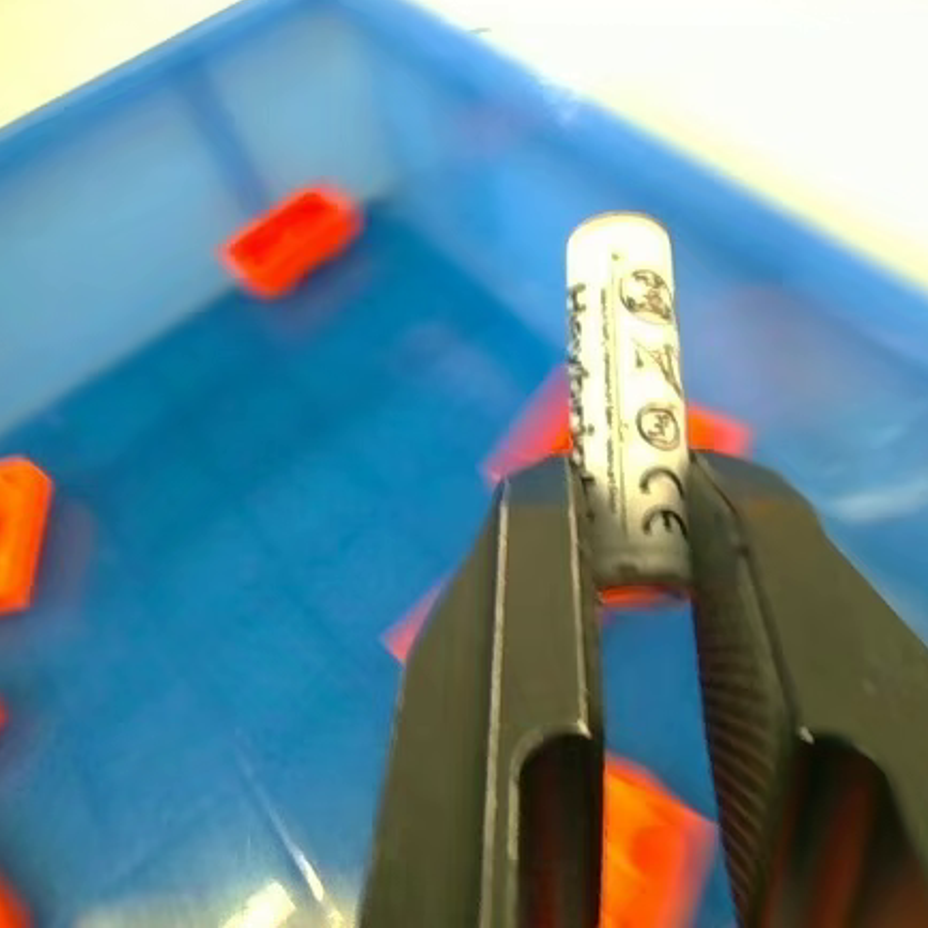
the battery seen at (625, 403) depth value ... 0.099 m.
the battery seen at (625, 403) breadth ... 0.014 m.
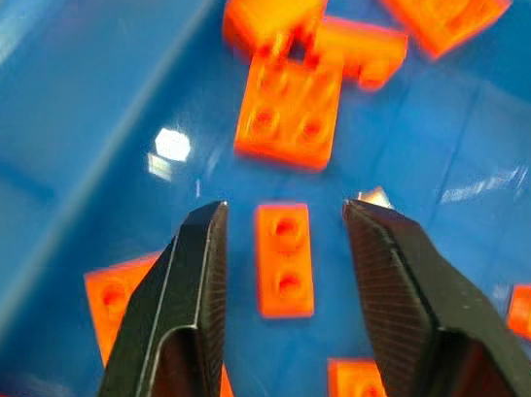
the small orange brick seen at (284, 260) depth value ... 0.116 m.
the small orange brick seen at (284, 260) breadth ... 0.017 m.
